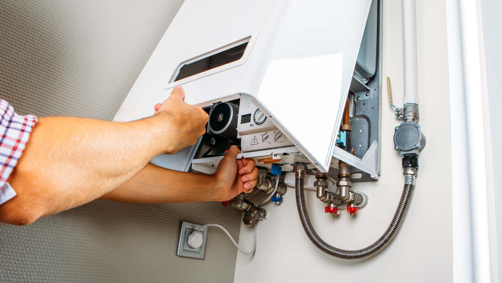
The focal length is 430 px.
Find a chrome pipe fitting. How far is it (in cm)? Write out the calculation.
Position in the image: (323, 188)
Opposite edges: (318, 170), (328, 203)
Apparent size = √((328 - 318)² + (203 - 170)²) = 34 px
True size ≈ 7.2 cm
Distance = focal length × true size / apparent size = 430 × 7.2 / 34 = 91.1 cm
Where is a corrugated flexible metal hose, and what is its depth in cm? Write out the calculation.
Position in the image: (368, 248)
Opposite edges: (304, 228), (403, 219)
Apparent size = √((403 - 304)² + (228 - 219)²) = 99 px
True size ≈ 19.2 cm
Distance = focal length × true size / apparent size = 430 × 19.2 / 99 = 83.4 cm
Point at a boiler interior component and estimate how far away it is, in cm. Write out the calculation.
Position in the image: (224, 120)
Opposite edges: (224, 102), (224, 137)
Apparent size = 137 - 102 = 35 px
True size ≈ 7.2 cm
Distance = focal length × true size / apparent size = 430 × 7.2 / 35 = 88.5 cm
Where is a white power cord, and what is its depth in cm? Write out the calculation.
Position in the image: (197, 233)
Opposite edges: (192, 247), (278, 185)
Apparent size = √((278 - 192)² + (247 - 185)²) = 106 px
True size ≈ 25.0 cm
Distance = focal length × true size / apparent size = 430 × 25.0 / 106 = 101.4 cm
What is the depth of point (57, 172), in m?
0.537
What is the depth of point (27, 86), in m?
0.825
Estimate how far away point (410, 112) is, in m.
0.861
